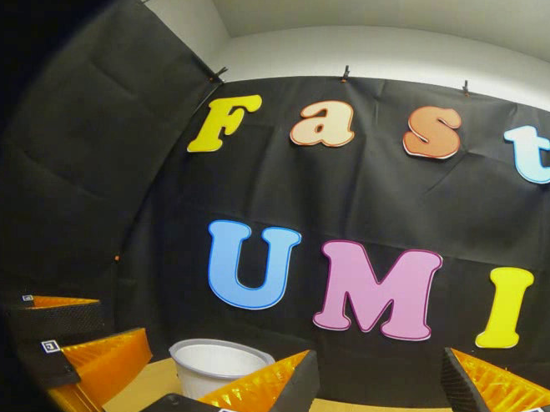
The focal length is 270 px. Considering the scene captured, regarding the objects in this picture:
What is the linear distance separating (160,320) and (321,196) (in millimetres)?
756

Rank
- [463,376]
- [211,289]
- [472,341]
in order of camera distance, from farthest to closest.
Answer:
[211,289] → [472,341] → [463,376]

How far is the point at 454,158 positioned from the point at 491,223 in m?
0.25

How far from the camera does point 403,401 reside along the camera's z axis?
480mm

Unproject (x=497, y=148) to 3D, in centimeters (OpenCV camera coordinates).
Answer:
(65.8, -23.6, 59.8)

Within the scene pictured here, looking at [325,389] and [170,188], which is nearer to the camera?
[325,389]

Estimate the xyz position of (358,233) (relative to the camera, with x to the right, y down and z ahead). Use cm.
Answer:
(21.6, 8.0, 66.4)

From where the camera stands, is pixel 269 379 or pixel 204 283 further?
pixel 204 283

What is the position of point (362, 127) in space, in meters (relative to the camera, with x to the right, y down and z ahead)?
(0.256, -0.289, 0.782)

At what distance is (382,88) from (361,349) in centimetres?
96.8

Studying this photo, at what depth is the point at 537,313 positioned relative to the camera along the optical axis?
39.2 cm

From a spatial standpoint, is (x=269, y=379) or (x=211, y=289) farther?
(x=211, y=289)

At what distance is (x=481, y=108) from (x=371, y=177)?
1.771 ft

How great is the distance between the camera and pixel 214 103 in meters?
1.02

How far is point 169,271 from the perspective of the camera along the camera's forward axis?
2.827 ft

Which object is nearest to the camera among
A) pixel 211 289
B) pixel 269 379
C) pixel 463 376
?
pixel 463 376

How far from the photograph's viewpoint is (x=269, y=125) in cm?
89.8

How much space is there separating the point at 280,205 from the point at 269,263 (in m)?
0.19

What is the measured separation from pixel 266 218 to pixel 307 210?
0.12 m

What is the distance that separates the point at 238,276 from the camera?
761 millimetres

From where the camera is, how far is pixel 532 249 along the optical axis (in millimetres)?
459

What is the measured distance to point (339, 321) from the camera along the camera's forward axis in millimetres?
611

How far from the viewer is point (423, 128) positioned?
706 mm
